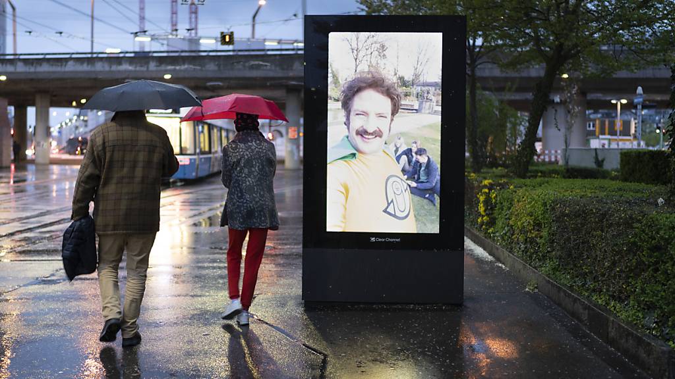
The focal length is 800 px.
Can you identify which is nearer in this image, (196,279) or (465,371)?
(465,371)

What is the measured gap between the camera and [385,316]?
7.22 m

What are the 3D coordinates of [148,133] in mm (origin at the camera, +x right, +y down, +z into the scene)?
(-1464, -432, 6223)

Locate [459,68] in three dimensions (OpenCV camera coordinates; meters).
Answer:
(1.11, -1.11, 7.35)

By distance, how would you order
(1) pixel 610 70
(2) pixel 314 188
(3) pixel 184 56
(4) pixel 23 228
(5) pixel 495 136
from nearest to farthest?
1. (2) pixel 314 188
2. (4) pixel 23 228
3. (1) pixel 610 70
4. (5) pixel 495 136
5. (3) pixel 184 56

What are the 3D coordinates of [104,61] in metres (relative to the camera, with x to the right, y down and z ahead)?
(-13.78, -7.58, 47.47)

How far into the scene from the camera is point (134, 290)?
6180mm

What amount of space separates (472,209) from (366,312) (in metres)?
7.13

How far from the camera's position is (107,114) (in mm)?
60094

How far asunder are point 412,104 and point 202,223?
31.2ft

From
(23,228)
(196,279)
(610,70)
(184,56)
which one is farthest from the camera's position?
(184,56)

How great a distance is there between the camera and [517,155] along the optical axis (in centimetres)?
1703

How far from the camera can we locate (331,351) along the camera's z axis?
235 inches

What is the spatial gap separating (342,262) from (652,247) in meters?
2.87

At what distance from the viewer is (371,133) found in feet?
24.2

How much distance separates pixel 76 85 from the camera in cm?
5231

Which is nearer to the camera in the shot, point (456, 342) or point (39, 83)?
point (456, 342)

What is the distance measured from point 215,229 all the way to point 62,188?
16210 millimetres

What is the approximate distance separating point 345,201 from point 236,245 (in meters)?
1.14

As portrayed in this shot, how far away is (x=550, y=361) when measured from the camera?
5730 millimetres

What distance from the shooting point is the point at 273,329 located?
6641 millimetres

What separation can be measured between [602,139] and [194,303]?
65.8 metres
